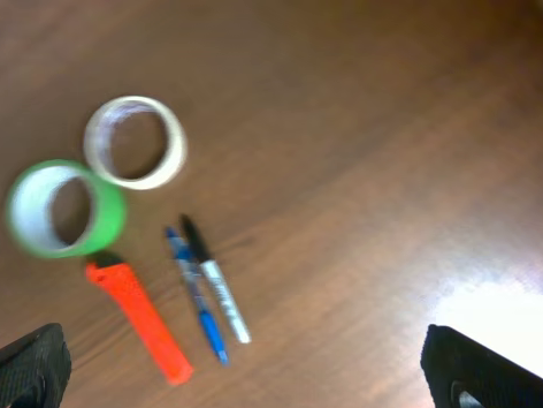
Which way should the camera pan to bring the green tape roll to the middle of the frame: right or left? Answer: left
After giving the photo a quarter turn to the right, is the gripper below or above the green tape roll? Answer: below
